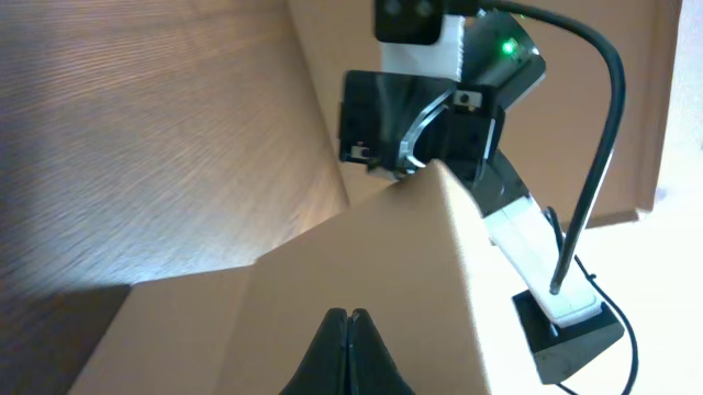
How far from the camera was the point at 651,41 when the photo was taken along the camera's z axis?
72.3 centimetres

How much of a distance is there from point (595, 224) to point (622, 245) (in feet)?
0.450

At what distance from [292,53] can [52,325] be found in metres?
0.652

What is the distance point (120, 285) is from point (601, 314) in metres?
0.450

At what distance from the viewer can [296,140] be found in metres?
0.655

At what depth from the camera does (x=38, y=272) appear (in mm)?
198

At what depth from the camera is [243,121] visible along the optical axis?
1.534 feet

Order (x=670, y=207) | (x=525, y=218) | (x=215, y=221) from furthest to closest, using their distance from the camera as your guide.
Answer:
(x=670, y=207)
(x=215, y=221)
(x=525, y=218)

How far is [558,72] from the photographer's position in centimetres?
77.0

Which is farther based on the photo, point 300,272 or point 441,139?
point 441,139

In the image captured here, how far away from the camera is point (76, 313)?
213 millimetres

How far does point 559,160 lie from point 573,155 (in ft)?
0.108

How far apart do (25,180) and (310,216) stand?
0.465 m

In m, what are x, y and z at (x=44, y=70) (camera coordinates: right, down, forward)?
(-0.195, -0.081, 0.223)

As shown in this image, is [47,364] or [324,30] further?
[324,30]

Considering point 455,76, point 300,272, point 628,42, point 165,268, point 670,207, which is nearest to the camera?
point 300,272

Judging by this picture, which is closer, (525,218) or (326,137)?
(525,218)

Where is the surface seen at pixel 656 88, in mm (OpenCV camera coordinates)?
(663, -242, 771)

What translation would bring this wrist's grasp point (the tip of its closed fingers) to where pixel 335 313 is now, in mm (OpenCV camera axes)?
(-3, -5, -8)

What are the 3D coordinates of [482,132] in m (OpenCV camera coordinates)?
(0.084, -0.043, 0.230)

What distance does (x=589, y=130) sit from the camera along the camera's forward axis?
2.694ft

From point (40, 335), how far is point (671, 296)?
1.450 m

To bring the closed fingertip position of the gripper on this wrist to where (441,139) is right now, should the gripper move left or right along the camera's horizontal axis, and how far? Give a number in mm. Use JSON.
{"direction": "right", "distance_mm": 58}

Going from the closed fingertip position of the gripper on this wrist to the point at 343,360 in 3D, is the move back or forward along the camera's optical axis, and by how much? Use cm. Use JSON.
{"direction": "back", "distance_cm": 2.6}

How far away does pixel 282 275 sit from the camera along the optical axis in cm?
18.6

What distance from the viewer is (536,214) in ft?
1.106

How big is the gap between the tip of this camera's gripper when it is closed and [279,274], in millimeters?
101
